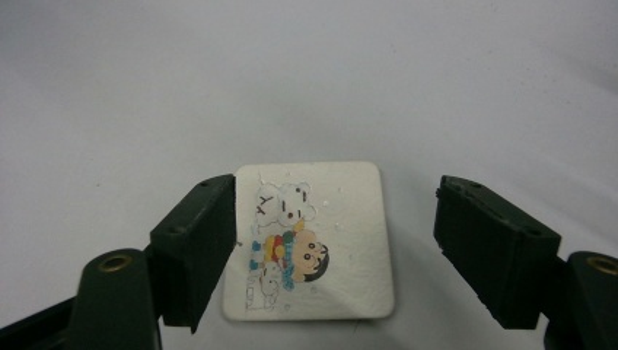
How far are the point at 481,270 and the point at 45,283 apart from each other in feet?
0.481

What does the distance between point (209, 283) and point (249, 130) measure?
0.276ft

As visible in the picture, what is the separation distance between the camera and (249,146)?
0.139 meters

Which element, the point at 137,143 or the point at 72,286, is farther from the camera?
the point at 137,143

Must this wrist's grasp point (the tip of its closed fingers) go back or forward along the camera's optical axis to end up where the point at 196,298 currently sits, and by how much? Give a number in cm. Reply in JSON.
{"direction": "back", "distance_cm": 4.8}

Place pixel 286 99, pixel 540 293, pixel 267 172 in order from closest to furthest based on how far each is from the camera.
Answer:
1. pixel 540 293
2. pixel 267 172
3. pixel 286 99

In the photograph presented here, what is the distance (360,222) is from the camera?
0.116 metres

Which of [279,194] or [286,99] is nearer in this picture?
[279,194]

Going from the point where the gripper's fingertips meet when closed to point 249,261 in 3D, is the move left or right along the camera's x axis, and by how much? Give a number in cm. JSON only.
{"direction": "left", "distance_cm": 2.9}

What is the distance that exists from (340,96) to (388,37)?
4.6 cm

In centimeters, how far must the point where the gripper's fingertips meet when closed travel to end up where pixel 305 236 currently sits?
1.9

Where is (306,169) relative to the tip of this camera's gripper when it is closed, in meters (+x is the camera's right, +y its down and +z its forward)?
(-0.009, -0.008, 0.013)

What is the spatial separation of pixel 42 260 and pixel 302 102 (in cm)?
12.3

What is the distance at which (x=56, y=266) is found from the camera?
120 mm

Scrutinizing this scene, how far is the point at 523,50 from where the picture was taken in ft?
0.509

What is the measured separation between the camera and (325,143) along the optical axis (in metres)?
0.138

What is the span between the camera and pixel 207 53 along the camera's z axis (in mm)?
163

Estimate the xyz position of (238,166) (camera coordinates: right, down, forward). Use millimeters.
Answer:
(-30, -3, 135)

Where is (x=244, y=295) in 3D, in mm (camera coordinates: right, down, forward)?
(-22, 41, 107)

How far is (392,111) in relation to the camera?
0.143 meters

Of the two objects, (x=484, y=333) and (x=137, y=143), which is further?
(x=137, y=143)

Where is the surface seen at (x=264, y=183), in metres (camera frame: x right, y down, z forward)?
(-0.017, 0.003, 0.124)

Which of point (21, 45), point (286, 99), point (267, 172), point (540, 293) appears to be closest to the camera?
point (540, 293)

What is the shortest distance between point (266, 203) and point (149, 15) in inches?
5.41

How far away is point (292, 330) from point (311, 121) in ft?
0.278

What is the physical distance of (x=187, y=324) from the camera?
0.063m

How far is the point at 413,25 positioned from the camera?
165mm
